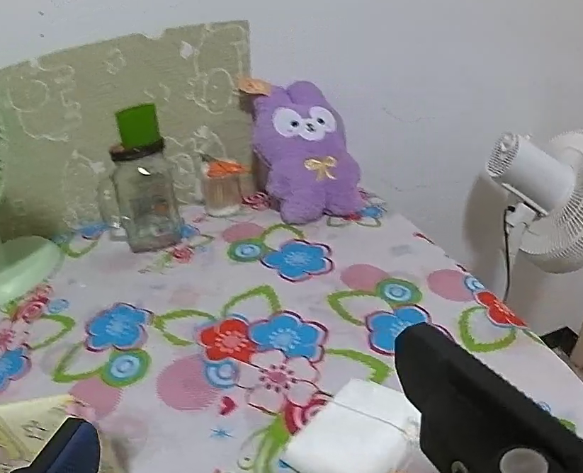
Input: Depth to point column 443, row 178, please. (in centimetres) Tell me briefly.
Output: Along the camera's viewing axis, point column 443, row 178 is 83.1 centimetres out.
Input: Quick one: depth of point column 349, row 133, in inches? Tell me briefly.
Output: Relative to the camera, point column 349, row 133 sits at a depth of 28.8 inches.
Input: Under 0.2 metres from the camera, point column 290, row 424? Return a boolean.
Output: False
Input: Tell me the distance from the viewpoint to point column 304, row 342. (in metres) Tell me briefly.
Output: Along the camera's viewing axis, point column 304, row 342 is 0.383 metres out.
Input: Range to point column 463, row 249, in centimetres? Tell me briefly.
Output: The depth of point column 463, row 249 is 93.6 centimetres.
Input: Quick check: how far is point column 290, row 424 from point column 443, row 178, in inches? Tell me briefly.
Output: The distance of point column 290, row 424 from point column 443, row 178 is about 26.1 inches.
